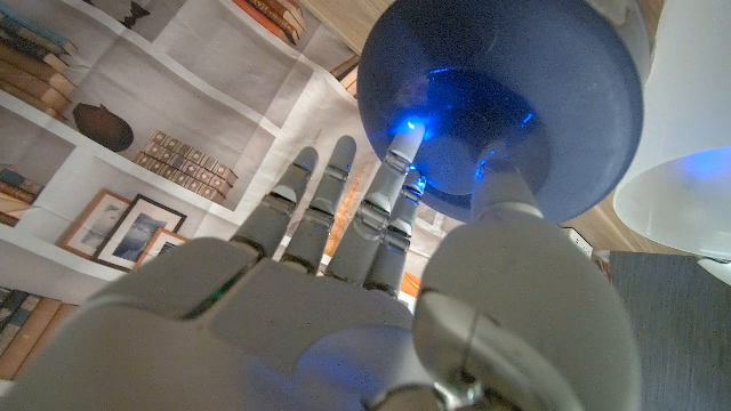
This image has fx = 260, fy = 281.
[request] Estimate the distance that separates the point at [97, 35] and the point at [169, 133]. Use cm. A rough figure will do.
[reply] 16
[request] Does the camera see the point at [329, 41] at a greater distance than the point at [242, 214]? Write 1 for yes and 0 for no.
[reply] 1
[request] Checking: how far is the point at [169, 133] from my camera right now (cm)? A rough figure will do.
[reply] 41
